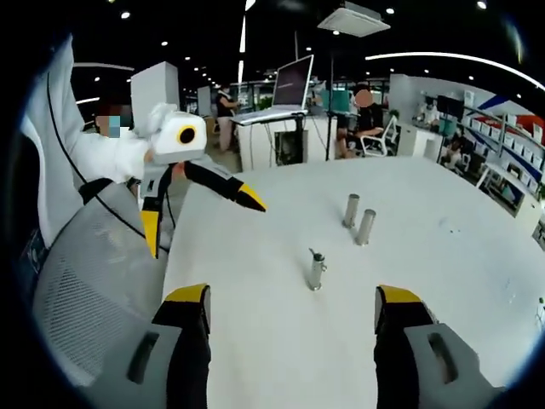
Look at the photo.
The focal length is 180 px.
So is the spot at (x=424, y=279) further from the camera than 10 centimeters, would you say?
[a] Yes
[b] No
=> a
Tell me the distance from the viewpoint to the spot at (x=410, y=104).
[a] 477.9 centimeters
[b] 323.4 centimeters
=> b
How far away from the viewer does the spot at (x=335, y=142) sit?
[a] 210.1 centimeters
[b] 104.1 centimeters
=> a
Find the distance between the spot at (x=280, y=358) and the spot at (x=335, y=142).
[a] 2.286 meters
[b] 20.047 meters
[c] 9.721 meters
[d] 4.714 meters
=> a
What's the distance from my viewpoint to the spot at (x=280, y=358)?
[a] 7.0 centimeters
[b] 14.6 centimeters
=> b
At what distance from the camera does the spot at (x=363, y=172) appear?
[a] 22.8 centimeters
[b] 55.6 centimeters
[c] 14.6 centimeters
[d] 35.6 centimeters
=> b
